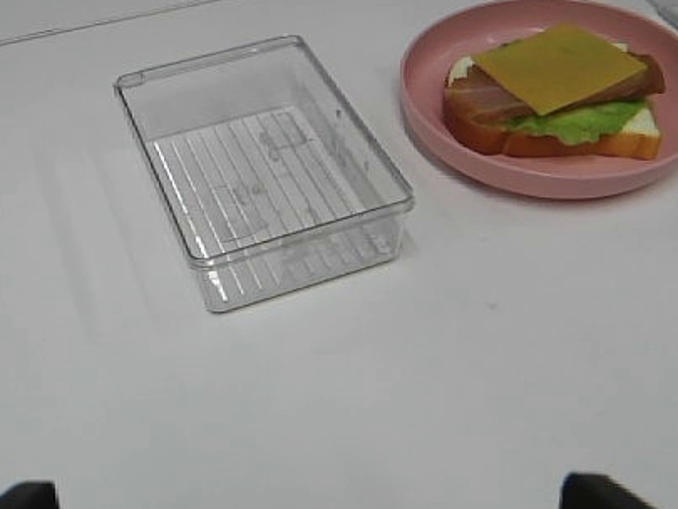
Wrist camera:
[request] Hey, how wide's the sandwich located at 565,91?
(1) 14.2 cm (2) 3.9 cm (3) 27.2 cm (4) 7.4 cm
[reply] 1
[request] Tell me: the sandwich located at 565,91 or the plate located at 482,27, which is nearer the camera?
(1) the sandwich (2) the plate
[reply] 1
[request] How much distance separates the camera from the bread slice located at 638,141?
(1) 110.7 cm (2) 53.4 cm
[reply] 2
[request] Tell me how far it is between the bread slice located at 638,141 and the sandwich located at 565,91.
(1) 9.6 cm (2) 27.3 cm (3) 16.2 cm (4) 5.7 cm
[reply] 4
